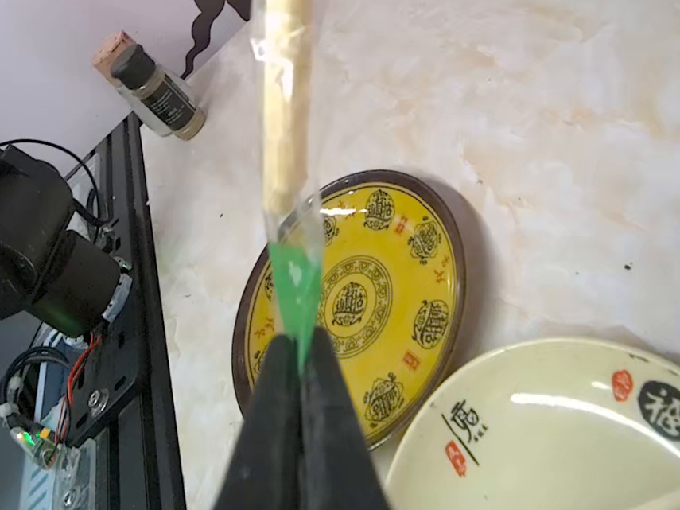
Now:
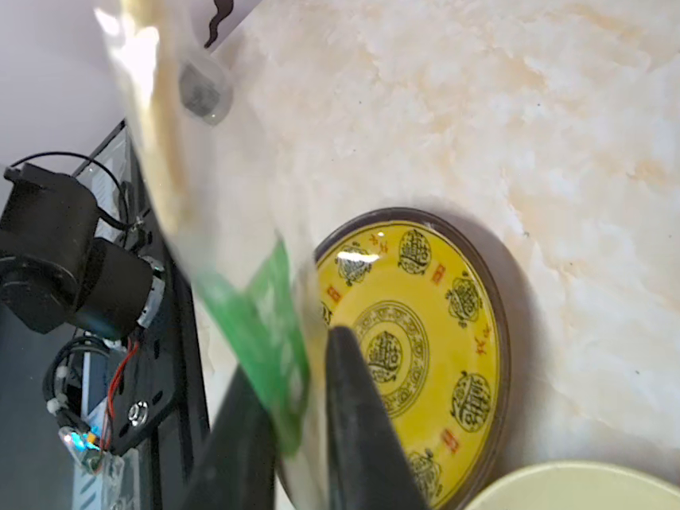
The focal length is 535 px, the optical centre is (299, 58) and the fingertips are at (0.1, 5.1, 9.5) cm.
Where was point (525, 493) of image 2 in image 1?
[480, 378]
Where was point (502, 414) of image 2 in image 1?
[458, 329]
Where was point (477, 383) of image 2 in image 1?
[436, 307]
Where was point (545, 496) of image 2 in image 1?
[498, 376]
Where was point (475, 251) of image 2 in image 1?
[436, 197]
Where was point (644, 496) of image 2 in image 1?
[584, 358]
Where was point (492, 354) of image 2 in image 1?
[450, 280]
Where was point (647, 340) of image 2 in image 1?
[584, 247]
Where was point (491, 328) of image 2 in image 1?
[449, 258]
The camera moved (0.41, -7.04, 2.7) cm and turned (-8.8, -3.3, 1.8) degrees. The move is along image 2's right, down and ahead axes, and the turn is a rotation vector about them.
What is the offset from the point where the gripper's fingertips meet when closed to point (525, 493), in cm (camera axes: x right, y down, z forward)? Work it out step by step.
Match in image 1: (480, 378)
Lens distortion: small
With the camera's turn undone = (480, 378) rotated by (8.8, 3.3, -1.8) degrees = (508, 275)
Parallax in y = 275 − 493 = -218 px
Pixels from centre = 275 − 58 = 217 px
Depth = (focal length × move down − pixels from centre × move ahead) / parallax = (535 × (-7.04) − 217 × 2.7) / (-218) = (-3766.4 − 585.9) / (-218) = -4352.3 / (-218) = 20.0 cm
Right of the camera ≈ 8.5 cm
Down from the camera ≈ 15.2 cm
Offset = (right, down, depth) − fingertips = (8.5, 15.2, 20.0) − (0.1, 5.1, 9.5) = (8.4, 10.1, 10.5) cm
Between the fingers? no
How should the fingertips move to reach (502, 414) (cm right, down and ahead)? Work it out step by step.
Match in image 1: (458, 329)
Lens distortion: small
With the camera's turn undone = (458, 329) rotated by (8.8, 3.3, -1.8) degrees = (488, 231)
Parallax in y = 231 − 414 = -183 px
Pixels from centre = 231 − 58 = 173 px
Depth = (focal length × move down − pixels from centre × move ahead) / parallax = (535 × (-7.04) − 173 × 2.7) / (-183) = (-3766.4 − 467.1) / (-183) = -4233.5 / (-183) = 23.1 cm
Right of the camera ≈ 8.8 cm
Down from the camera ≈ 14.3 cm
Offset = (right, down, depth) − fingertips = (8.8, 14.3, 23.1) − (0.1, 5.1, 9.5) = (8.7, 9.2, 13.6) cm
Between the fingers? no
